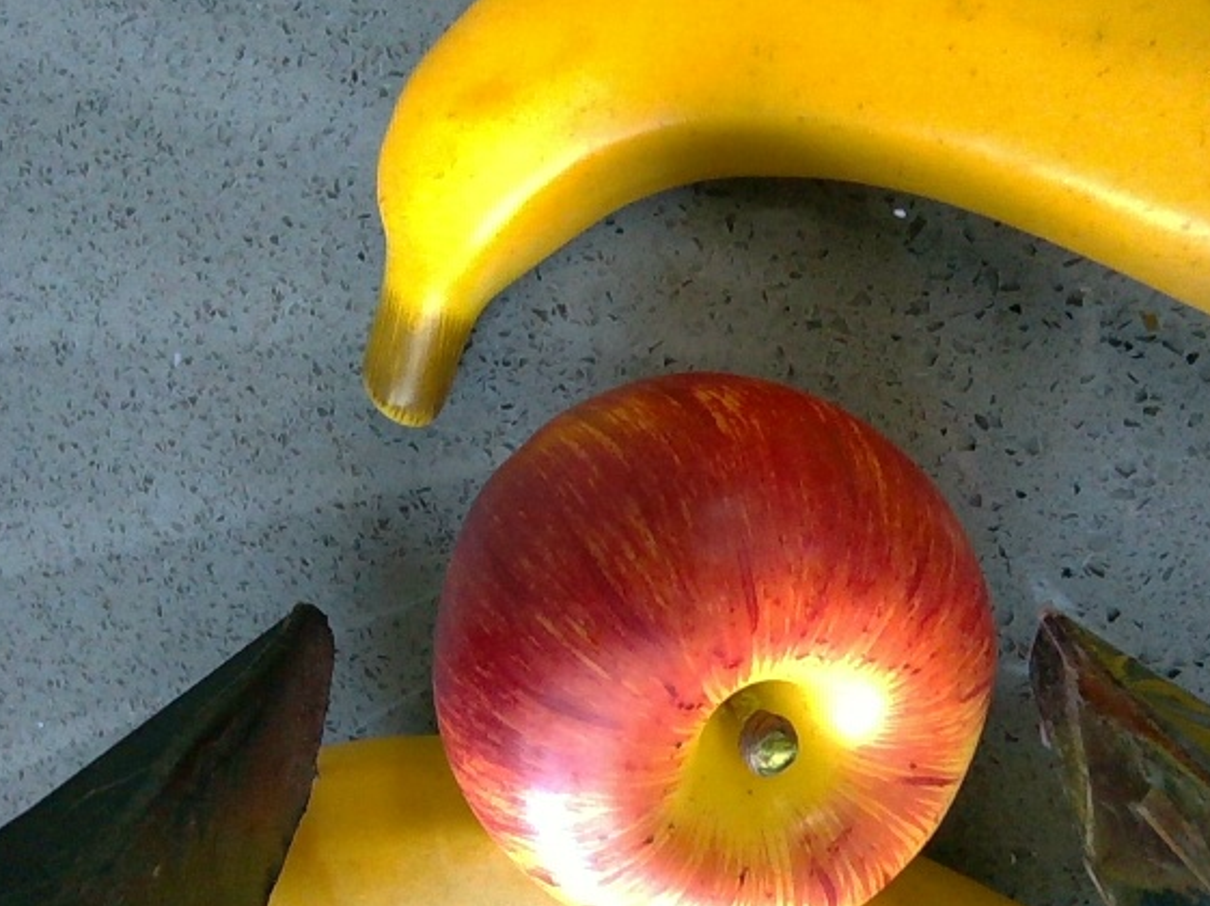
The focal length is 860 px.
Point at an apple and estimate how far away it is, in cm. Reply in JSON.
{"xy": [717, 650], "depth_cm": 9.0}
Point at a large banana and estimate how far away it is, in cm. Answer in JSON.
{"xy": [1066, 83], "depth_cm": 9.8}
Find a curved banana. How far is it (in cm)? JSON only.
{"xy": [395, 876], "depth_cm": 14.8}
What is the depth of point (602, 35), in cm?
12.0
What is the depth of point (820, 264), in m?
0.148
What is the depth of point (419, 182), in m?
0.140
